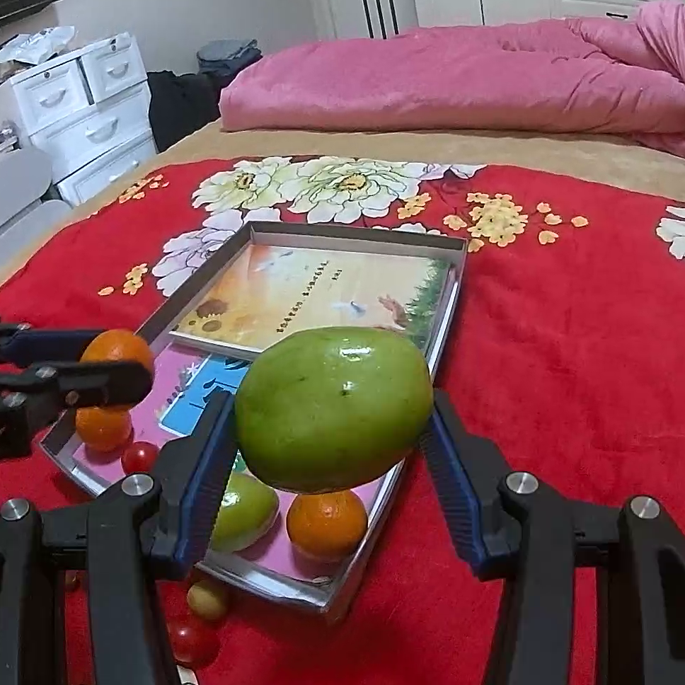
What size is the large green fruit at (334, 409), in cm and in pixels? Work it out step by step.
Actual size ≈ 4.0 cm
Endpoints: (326, 327), (343, 490)
Apparent size = √((343 - 326)² + (490 - 327)²) = 164 px
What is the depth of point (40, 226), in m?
1.149
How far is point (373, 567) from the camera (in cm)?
18.4
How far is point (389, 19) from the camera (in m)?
2.831
